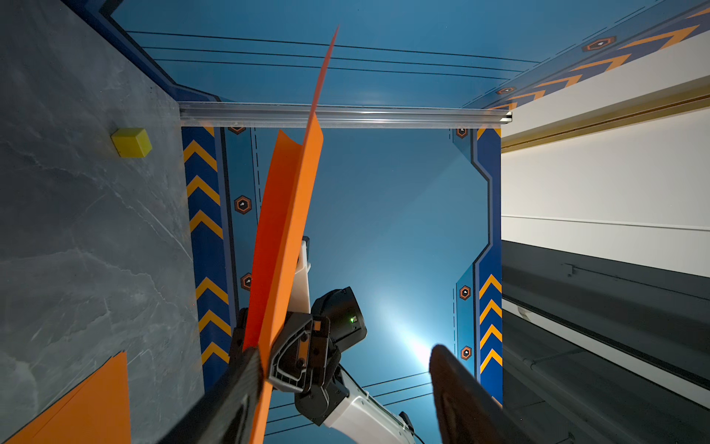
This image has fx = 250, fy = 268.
Q1. If the camera had to dodge the bright orange paper near x=90, y=417, which way should it dodge, right or left?
A: left B: right
A1. B

Q2. Would the part of the bright orange paper near x=90, y=417 be in the half of this photo touching the neighbouring image if the neighbour went on the left?
A: yes B: no
A2. A

